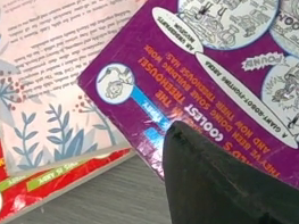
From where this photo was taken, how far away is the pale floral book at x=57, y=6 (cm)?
31.8 centimetres from the camera.

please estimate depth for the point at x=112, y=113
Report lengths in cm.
27.8 centimetres, roughly.

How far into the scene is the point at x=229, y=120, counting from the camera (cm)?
Roughly 25.9 centimetres.

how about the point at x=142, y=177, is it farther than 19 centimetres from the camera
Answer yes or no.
Yes

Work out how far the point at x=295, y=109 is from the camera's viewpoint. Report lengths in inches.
Depth: 9.8 inches.

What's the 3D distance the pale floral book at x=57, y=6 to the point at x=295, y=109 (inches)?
I get 6.3 inches.

